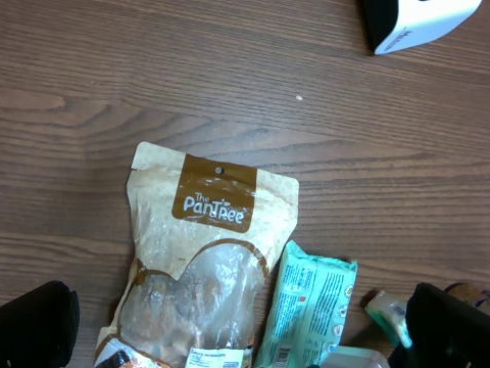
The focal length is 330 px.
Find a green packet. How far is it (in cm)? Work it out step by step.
Position in the image: (315, 281)
Edge pixels: (272, 303), (344, 321)
Size in the image = sqrt((344 - 272)**2 + (321 - 303)**2) = 74 px
Actual size ~ 7.2 cm
Distance from the camera = focal length * actual size / size in the image = 330 * 7.2 / 74 = 32.1 cm
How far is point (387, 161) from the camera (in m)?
0.346
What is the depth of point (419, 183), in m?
0.352
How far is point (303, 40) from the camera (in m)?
0.329
